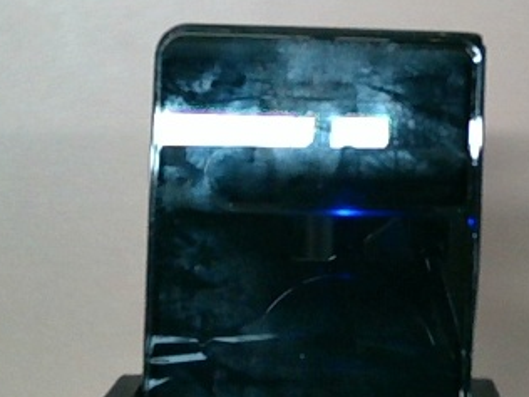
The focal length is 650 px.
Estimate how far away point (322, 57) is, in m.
0.135
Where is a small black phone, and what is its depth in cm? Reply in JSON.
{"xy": [310, 300], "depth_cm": 13.7}
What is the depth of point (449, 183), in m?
0.135
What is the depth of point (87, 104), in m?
0.300
